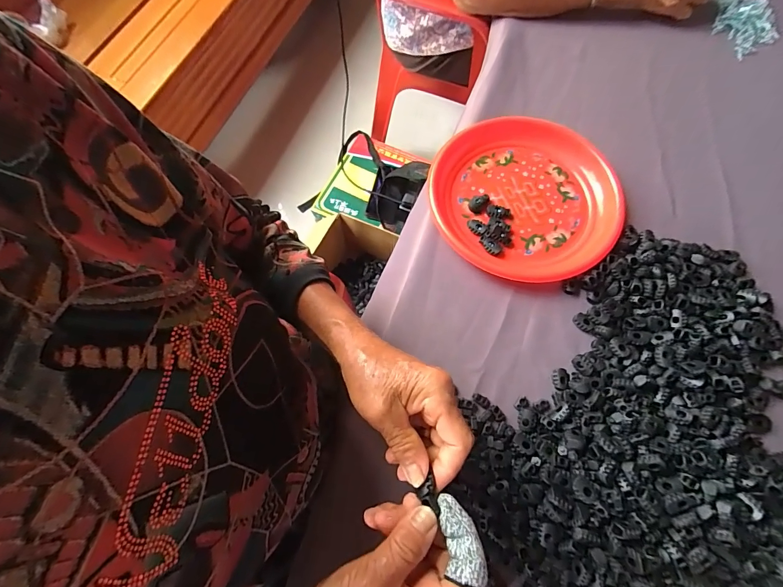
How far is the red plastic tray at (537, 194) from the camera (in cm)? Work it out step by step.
Opposite edges: (429, 199), (625, 199)
Physical size ~ 23.2 cm
Size in pixels = 625 - 429 = 196 px
Focal length ~ 370 px
Depth = focal length * physical size / size in pixels = 370 * 23.2 / 196 = 43.8 cm
